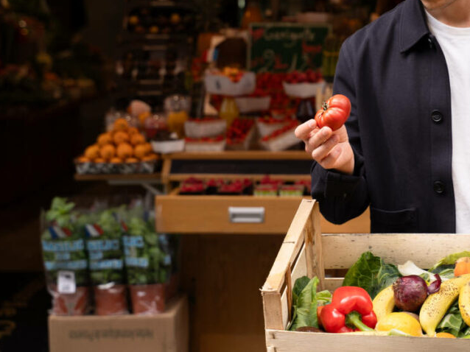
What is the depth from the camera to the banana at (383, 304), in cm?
156.3
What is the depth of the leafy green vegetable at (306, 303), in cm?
151.2
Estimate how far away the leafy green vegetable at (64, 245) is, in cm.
373.6
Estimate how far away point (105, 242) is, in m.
3.752
